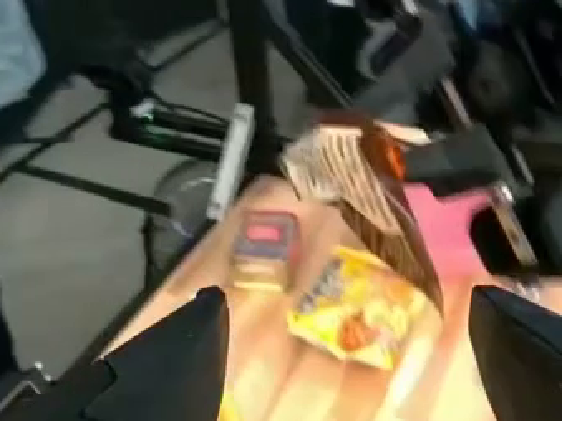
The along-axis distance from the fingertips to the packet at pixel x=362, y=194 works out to 9 cm.
